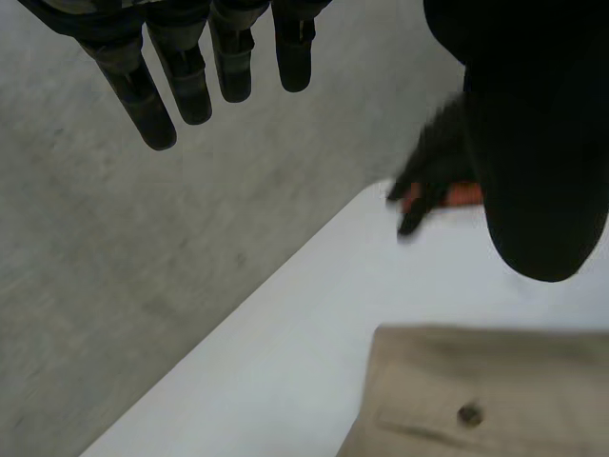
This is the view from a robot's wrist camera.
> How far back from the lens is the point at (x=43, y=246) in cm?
55.6 cm
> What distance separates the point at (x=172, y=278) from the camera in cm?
67.6 cm
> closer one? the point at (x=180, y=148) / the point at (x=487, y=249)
the point at (x=487, y=249)
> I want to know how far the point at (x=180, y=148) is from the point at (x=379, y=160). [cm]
58.0 cm
